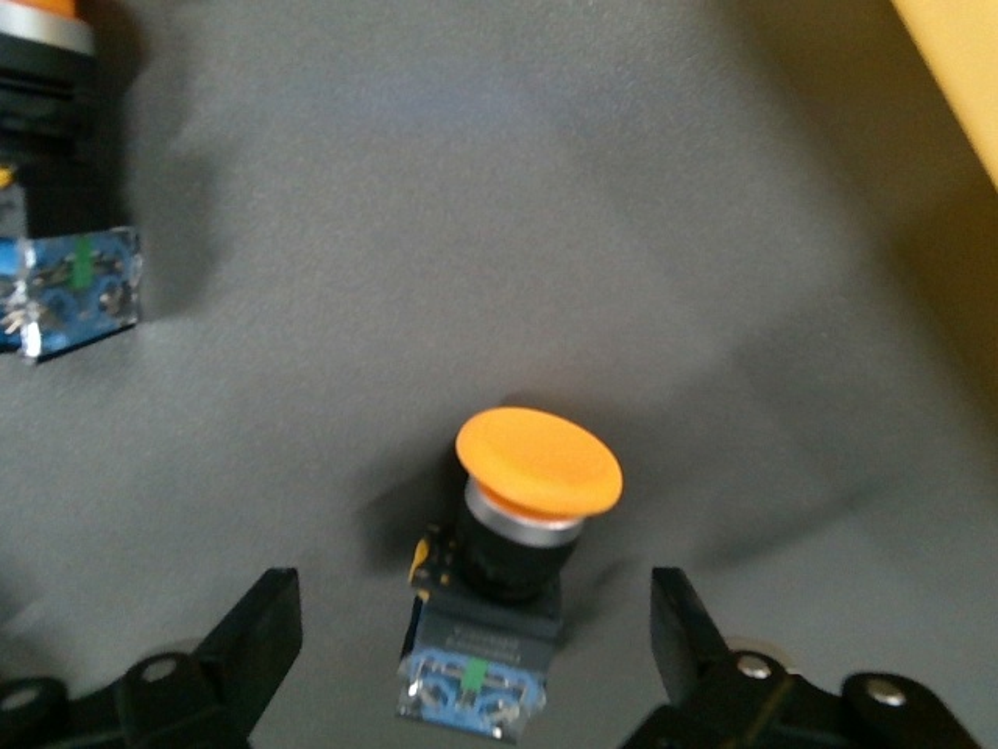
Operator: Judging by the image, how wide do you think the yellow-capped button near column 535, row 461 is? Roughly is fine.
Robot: 37 mm
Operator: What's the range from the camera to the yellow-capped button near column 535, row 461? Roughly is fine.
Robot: 138 mm
